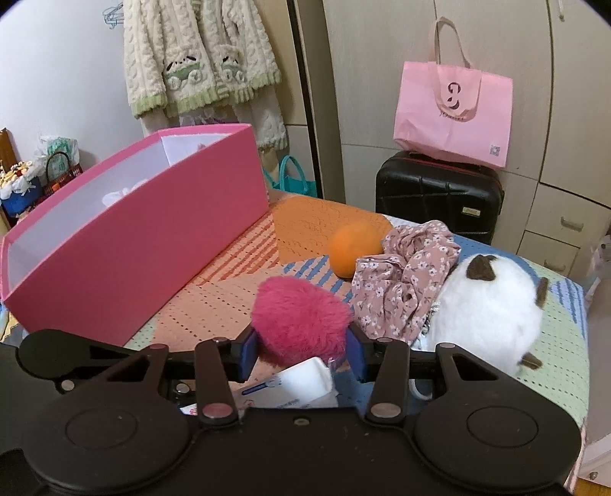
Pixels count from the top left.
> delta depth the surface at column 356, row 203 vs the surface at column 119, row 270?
around 86.5 centimetres
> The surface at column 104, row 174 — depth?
around 30.8 centimetres
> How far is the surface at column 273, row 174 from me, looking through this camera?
around 111.6 centimetres
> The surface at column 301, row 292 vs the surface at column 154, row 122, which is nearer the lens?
the surface at column 301, row 292
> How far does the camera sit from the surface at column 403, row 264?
around 18.7 centimetres
